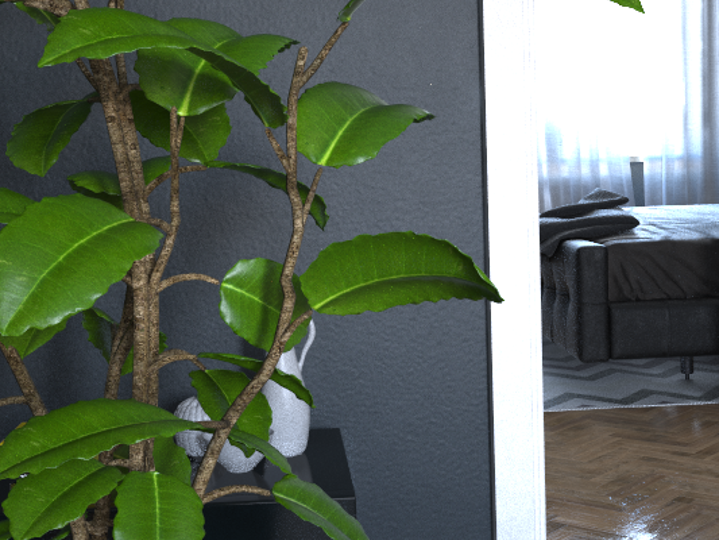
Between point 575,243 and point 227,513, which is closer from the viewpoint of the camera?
point 227,513

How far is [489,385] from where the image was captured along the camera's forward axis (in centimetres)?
235

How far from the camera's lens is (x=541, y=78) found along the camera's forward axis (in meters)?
6.82

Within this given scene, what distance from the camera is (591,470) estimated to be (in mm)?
3350

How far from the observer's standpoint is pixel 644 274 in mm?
4237

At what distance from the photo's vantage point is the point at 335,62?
227 centimetres

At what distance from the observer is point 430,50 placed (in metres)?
2.28

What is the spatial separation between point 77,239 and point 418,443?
1.42 m

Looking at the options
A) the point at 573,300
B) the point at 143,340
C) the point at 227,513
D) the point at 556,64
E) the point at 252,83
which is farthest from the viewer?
the point at 556,64

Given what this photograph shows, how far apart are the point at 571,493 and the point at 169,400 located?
4.20 feet

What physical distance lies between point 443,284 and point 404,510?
130 cm

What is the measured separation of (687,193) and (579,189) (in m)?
0.65

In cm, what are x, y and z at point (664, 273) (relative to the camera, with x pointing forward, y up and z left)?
(424, -1, -108)

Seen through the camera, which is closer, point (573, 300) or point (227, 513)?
point (227, 513)

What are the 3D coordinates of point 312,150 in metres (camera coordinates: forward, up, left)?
(1.25, 0.13, 0.05)

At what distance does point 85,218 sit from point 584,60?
6073mm

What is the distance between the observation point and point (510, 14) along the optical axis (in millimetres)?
2245

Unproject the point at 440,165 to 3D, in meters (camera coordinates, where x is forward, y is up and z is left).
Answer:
(2.30, 0.20, -0.16)

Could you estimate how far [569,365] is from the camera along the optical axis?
494 centimetres

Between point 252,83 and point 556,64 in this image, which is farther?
point 556,64

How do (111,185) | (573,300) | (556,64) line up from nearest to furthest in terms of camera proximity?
(111,185) < (573,300) < (556,64)

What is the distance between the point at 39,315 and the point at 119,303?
4.37 ft

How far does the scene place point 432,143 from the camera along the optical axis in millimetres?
2295
